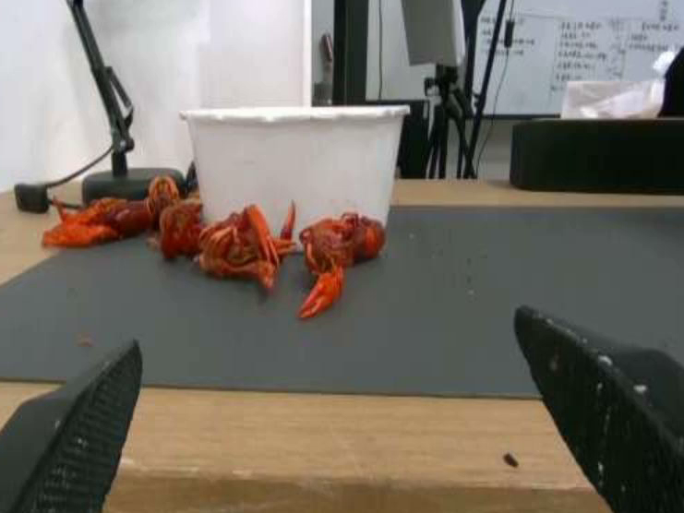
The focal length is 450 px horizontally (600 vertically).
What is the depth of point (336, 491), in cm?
16.3
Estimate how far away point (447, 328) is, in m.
0.261
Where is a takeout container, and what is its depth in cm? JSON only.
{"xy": [323, 158], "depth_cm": 35.8}
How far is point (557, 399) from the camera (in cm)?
9.9
